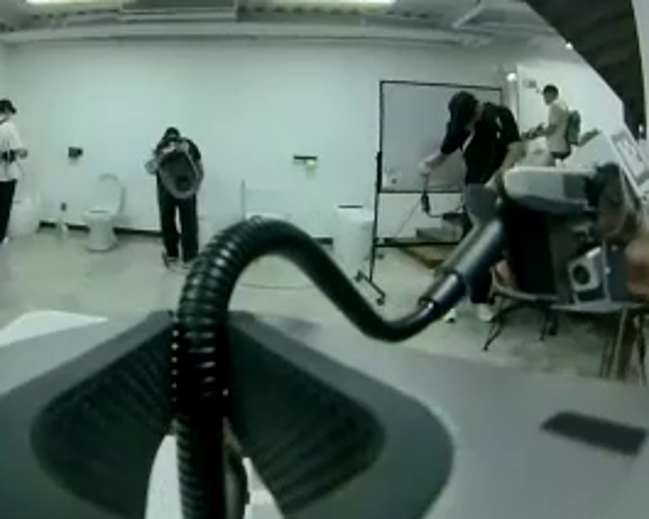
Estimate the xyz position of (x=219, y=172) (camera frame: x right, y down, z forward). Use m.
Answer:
(-1.139, -0.932, 3.908)

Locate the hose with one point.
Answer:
(202,485)

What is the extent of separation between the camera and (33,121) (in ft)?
10.422

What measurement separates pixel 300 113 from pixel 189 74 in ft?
4.383

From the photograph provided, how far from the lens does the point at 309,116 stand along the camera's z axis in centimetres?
395.8

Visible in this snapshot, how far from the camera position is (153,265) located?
3.128 metres

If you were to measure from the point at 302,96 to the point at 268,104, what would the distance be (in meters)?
0.401

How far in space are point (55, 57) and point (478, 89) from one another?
14.766ft

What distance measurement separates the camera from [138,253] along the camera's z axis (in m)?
3.349

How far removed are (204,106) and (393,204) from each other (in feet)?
7.724

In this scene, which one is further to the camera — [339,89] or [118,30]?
[339,89]

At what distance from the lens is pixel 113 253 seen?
3.207 m

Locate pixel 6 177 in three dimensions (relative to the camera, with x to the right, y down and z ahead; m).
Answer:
(-2.919, -0.577, 2.556)

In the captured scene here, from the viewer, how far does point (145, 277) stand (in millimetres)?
2839

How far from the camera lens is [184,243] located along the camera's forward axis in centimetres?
310.2

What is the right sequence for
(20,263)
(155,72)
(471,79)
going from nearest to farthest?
1. (20,263)
2. (155,72)
3. (471,79)

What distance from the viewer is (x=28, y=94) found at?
3059 mm

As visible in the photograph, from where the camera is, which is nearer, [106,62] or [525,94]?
[106,62]
